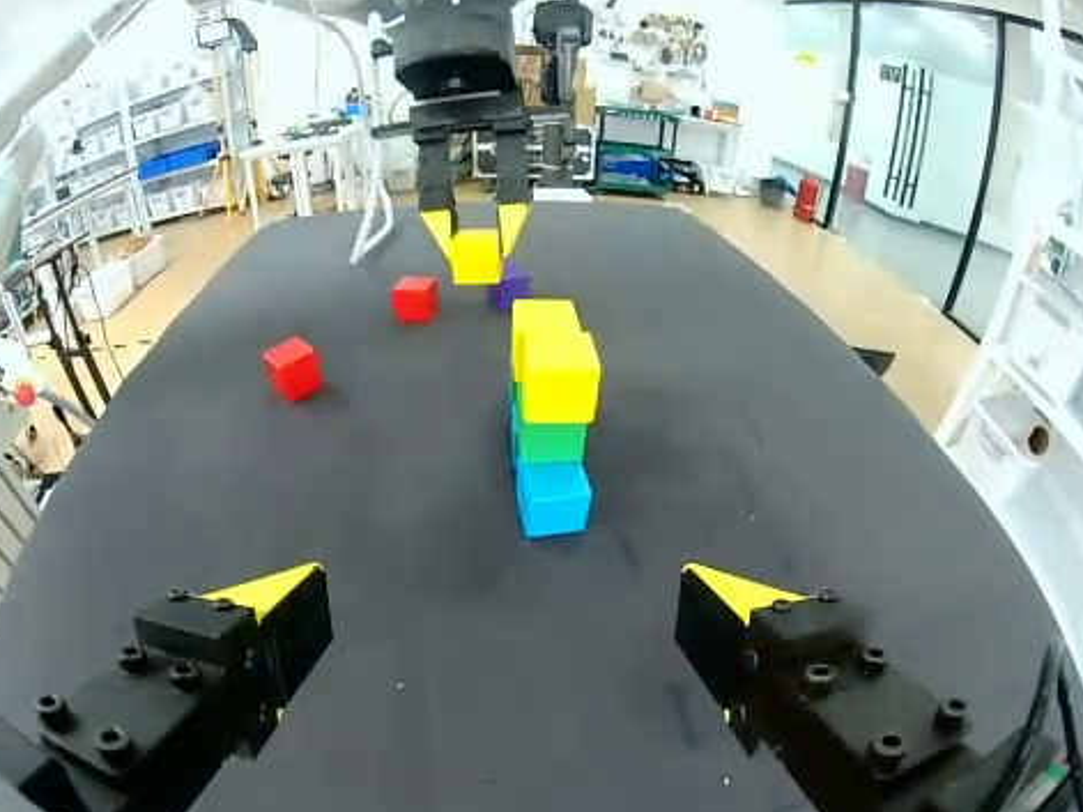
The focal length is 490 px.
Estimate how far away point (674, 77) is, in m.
3.75
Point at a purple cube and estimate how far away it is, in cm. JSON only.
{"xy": [497, 297], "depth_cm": 41.3}
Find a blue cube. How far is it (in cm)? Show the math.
Pixel: (555, 493)
Endpoints: (519, 502), (592, 496)
Size in the image = sqrt((592 - 519)^2 + (502 - 496)^2) = 73 px
True size: about 3.4 cm
Distance from the camera = focal length * true size / size in the image = 490 * 3.4 / 73 = 22.8 cm
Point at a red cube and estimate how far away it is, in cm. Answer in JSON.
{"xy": [293, 366], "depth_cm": 30.1}
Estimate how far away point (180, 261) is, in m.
2.74
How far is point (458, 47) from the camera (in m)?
0.20
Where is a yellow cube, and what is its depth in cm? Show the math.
Pixel: (559, 373)
Endpoints: (561, 332), (561, 422)
Size in the image = 422 - 332 = 90 px
True size: about 3.9 cm
Distance from the camera = focal length * true size / size in the image = 490 * 3.9 / 90 = 21.2 cm
